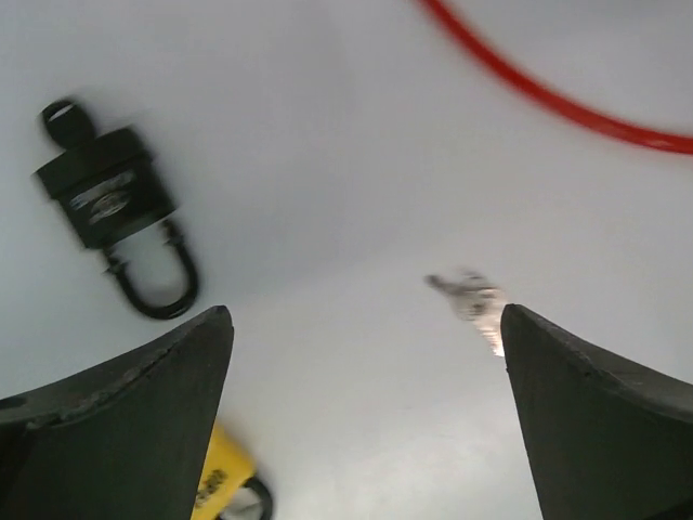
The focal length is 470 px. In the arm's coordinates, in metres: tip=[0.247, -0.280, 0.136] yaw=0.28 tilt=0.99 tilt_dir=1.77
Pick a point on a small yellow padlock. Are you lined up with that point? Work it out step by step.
Small yellow padlock: at (229, 468)
Where the gripper would land if lowered vertically: (341, 313)
Gap right in the image ≈ -0.059 m
Gap up in the image ≈ -0.079 m
Image right, in the arm's axes = (cos(yaw), sin(yaw)) = (cos(0.28), sin(0.28)) = (0.961, 0.276)
Image up, in the arm's axes = (-sin(yaw), cos(yaw)) = (-0.276, 0.961)
Move = gap right × image right + gap up × image up = -0.059 × (0.961, 0.276) + (-0.079) × (-0.276, 0.961) = (-0.035, -0.092) m
Target = tip + move = (0.247, -0.280) + (-0.035, -0.092) = (0.212, -0.372) m
Length of the move = √((-0.035)² + (-0.092)²) = 0.098 m
Lined up (within 0.02 m)? 0.098 ≥ 0.02, so no
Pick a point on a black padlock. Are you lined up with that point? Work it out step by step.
Black padlock: at (102, 181)
Where the gripper would land if lowered vertically: (341, 313)
Gap right in the image ≈ -0.126 m
Gap up in the image ≈ 0.068 m
Image right, in the arm's axes = (cos(yaw), sin(yaw)) = (cos(0.28), sin(0.28)) = (0.961, 0.276)
Image up, in the arm's axes = (-sin(yaw), cos(yaw)) = (-0.276, 0.961)
Move = gap right × image right + gap up × image up = -0.126 × (0.961, 0.276) + 0.068 × (-0.276, 0.961) = (-0.140, 0.031) m
Target = tip + move = (0.247, -0.280) + (-0.140, 0.031) = (0.107, -0.249) m
Length of the move = √((-0.140)² + 0.031²) = 0.143 m
Lined up (within 0.02 m)? 0.143 ≥ 0.02, so no
